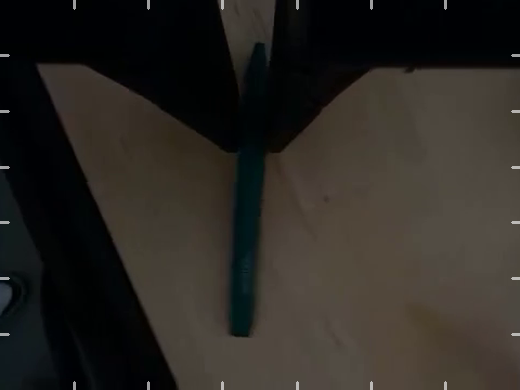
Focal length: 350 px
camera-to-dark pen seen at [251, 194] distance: 10 cm
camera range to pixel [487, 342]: 11 cm
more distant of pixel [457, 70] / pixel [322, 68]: pixel [457, 70]
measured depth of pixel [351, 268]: 11 cm
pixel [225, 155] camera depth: 11 cm
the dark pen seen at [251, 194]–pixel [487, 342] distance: 9 cm
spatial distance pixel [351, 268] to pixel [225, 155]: 5 cm
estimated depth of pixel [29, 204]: 10 cm
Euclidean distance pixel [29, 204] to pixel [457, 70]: 14 cm
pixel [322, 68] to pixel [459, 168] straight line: 8 cm
